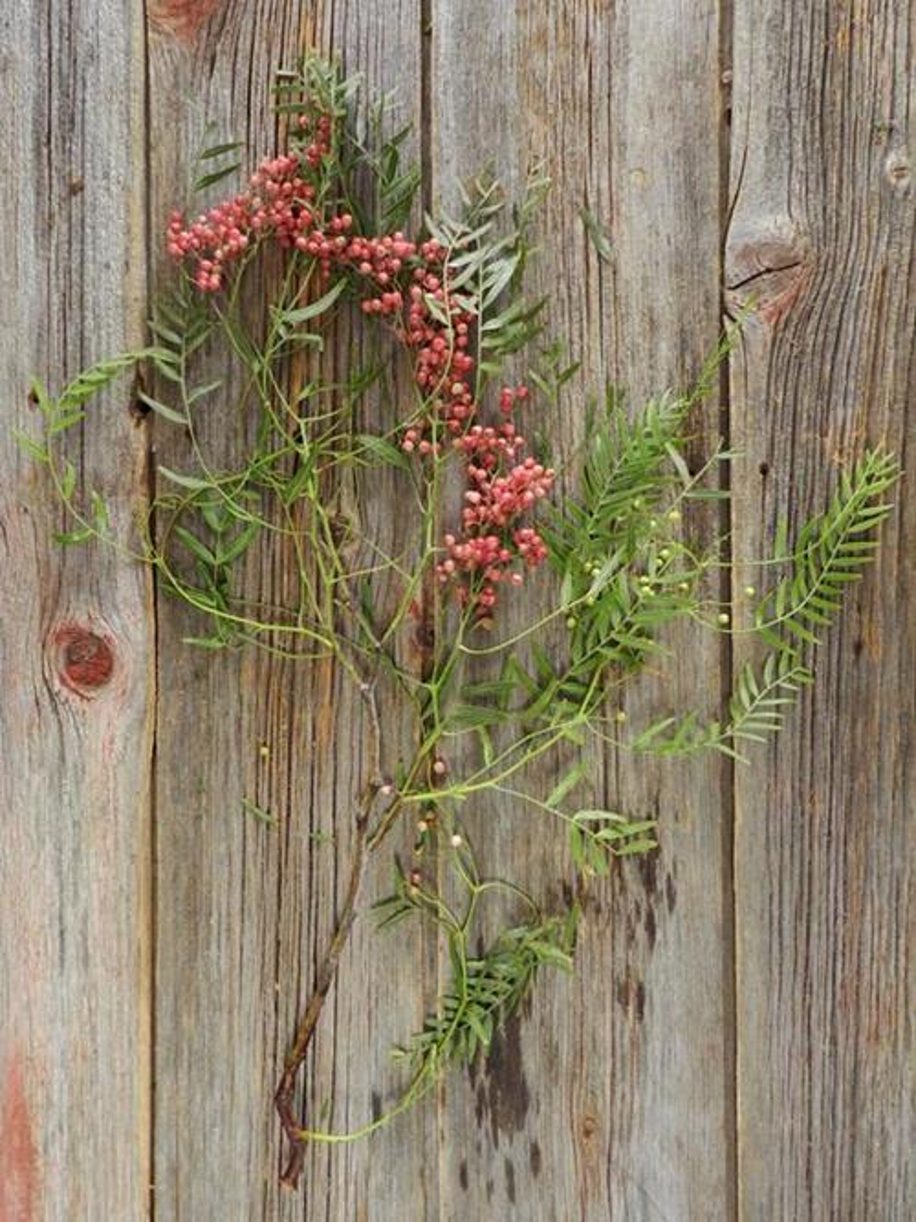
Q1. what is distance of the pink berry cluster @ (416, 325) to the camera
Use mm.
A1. In this image, the depth of the pink berry cluster @ (416, 325) is roughly 960 mm.

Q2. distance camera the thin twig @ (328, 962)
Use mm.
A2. The z-distance from the camera to the thin twig @ (328, 962) is 988 mm.

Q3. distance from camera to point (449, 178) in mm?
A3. From the viewpoint of this photo, point (449, 178) is 992 mm away.

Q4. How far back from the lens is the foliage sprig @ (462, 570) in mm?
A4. The foliage sprig @ (462, 570) appears at a camera distance of 981 mm.

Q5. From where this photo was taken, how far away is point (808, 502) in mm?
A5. In this image, the depth of point (808, 502) is roughly 993 mm.

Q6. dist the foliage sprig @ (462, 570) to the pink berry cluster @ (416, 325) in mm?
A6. The actual distance between the foliage sprig @ (462, 570) and the pink berry cluster @ (416, 325) is close to 114 mm.

